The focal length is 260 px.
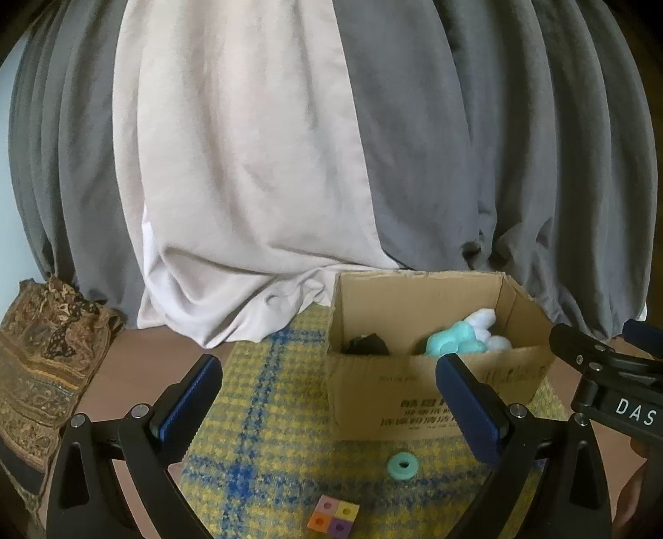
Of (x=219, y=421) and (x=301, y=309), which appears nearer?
(x=219, y=421)

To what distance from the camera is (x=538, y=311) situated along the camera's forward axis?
22.1 centimetres

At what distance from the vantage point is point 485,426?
0.195 feet

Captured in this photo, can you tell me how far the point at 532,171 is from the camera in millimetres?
293

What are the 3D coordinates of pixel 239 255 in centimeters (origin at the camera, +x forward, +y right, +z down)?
(39.3, -14.4, -2.3)

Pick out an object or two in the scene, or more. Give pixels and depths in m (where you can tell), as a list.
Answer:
- four-coloured block [334, 516]
- yellow-and-blue cloth [268, 418]: 0.294 m
- cardboard box [434, 401]: 0.209 m
- teal ring [402, 466]
- teal toy [453, 339]: 0.250 m

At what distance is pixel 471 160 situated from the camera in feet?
1.118

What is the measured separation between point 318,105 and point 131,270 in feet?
1.841

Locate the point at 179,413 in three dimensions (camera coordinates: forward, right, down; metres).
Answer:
(0.065, -0.049, 0.046)

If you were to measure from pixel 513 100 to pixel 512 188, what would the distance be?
0.167 metres

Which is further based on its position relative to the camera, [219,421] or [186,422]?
[219,421]

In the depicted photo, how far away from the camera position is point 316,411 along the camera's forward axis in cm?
30.6

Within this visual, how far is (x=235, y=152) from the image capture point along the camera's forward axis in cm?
36.7

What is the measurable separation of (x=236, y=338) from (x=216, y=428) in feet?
0.598

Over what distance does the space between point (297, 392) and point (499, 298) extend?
12.27 inches

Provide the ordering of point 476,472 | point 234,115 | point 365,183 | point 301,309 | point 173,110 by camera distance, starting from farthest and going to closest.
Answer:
point 301,309
point 365,183
point 234,115
point 173,110
point 476,472

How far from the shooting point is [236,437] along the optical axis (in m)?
0.264

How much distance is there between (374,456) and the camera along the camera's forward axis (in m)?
0.241
